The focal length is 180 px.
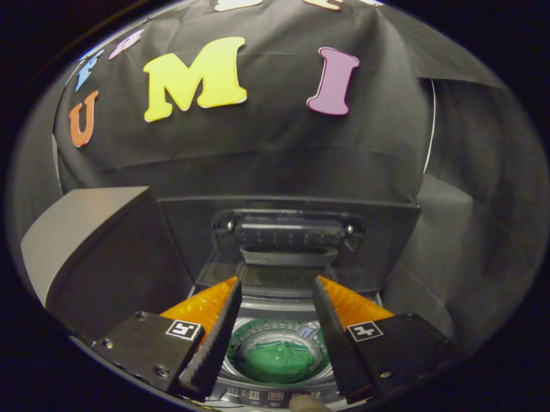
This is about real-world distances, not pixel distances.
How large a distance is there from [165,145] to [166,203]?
0.40 m

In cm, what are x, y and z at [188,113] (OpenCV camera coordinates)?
(-25.0, -30.6, 42.1)

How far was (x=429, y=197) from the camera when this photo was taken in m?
0.42

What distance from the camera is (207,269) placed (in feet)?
0.92

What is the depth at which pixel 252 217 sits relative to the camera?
21.1 centimetres

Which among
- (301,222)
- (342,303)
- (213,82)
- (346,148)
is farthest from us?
(346,148)

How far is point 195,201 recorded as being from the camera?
0.673 ft

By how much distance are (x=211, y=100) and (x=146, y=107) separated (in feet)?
0.78

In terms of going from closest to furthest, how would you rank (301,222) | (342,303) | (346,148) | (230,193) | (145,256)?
(342,303), (301,222), (145,256), (346,148), (230,193)

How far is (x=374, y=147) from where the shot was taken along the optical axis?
0.47m

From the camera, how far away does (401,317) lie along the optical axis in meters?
0.06

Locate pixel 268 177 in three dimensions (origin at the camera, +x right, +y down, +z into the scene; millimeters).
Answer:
(-20, -99, 546)

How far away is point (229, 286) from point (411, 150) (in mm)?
609

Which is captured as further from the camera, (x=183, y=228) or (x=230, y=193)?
(x=230, y=193)

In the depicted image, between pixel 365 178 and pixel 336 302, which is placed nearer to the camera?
pixel 336 302

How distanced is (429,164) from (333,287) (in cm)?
57.2

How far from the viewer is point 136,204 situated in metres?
0.23

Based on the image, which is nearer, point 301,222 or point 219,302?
point 219,302

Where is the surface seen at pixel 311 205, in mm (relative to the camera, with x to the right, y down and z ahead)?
(41, 0, 201)

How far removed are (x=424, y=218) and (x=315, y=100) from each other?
0.51m

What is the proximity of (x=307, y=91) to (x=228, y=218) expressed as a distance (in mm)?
435

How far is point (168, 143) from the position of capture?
1.550 ft

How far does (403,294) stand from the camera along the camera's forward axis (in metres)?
0.44
